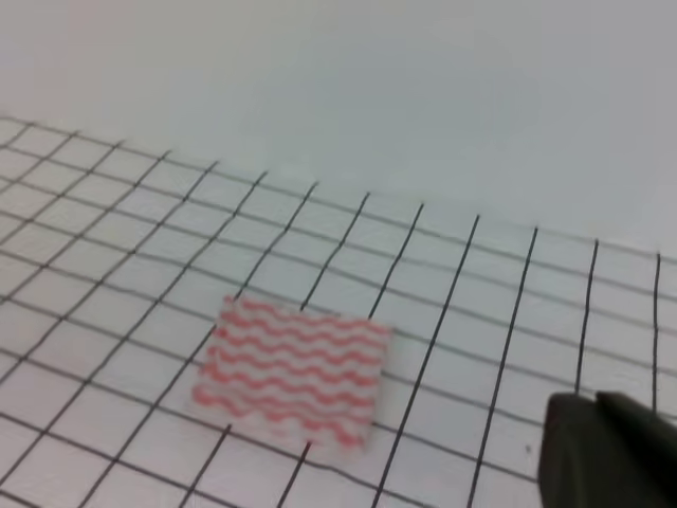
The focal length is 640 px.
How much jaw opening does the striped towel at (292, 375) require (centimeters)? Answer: 10.8 cm
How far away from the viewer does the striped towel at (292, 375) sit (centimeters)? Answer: 39.4 cm
